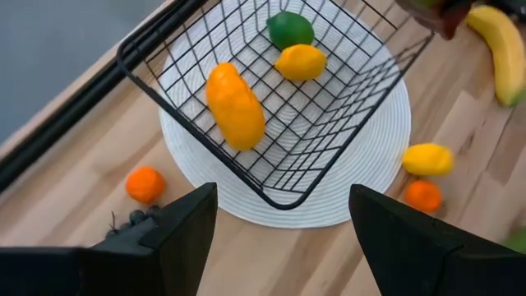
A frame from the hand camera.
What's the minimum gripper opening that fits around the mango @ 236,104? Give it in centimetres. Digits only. 5.8
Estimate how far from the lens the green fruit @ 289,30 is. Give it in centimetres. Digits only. 36.8
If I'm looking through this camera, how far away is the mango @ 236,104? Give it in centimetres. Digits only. 31.8
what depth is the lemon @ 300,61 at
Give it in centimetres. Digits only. 35.0
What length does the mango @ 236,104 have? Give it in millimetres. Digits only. 111
